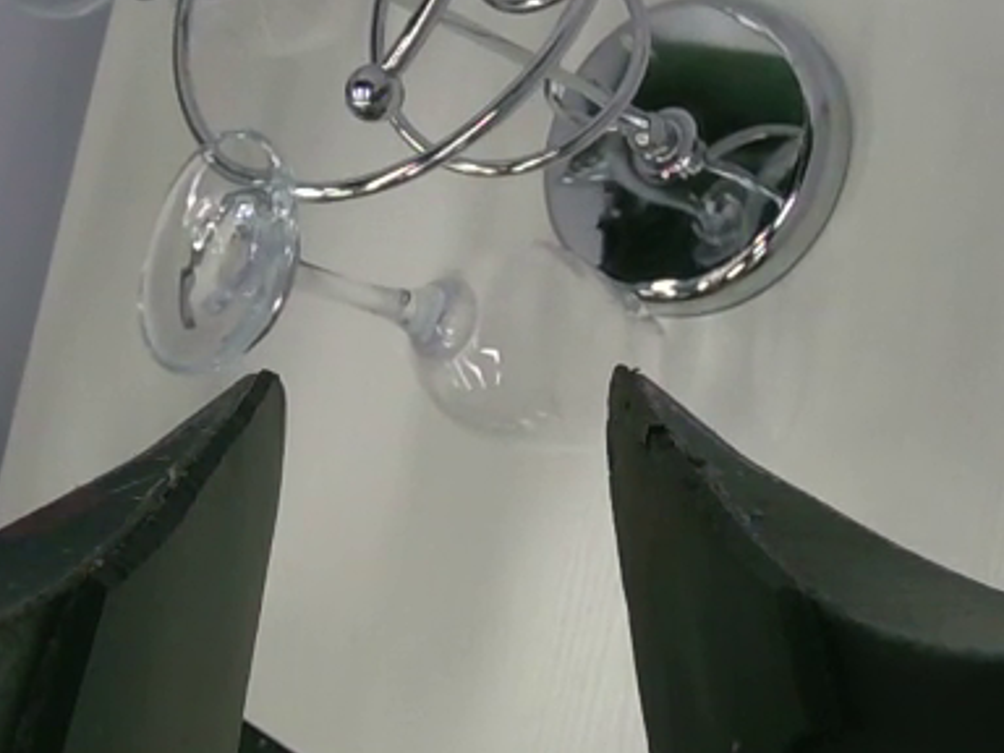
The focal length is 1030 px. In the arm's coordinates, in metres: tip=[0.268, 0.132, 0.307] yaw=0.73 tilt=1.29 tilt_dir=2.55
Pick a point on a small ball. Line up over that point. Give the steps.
Small ball: pixel (375, 90)
Going straight down, the gripper lands at: (981, 515)
Gap right in the image ≈ -0.058 m
Gap up in the image ≈ 0.085 m
Image right, in the arm's axes = (cos(yaw), sin(yaw)) = (cos(0.73), sin(0.73)) = (0.745, 0.667)
Image up, in the arm's axes = (-sin(yaw), cos(yaw)) = (-0.667, 0.745)
Move = gap right * image right + gap up * image up = -0.058 * (0.745, 0.667) + 0.085 * (-0.667, 0.745) = (-0.100, 0.025) m
Goal = tip + move = (0.268, 0.132) + (-0.100, 0.025) = (0.168, 0.157) m
Distance to move = sqrt((-0.100)^2 + 0.025^2) = 0.103 m
Already lined up (within 0.02 m)? 0.103 >= 0.02, so no
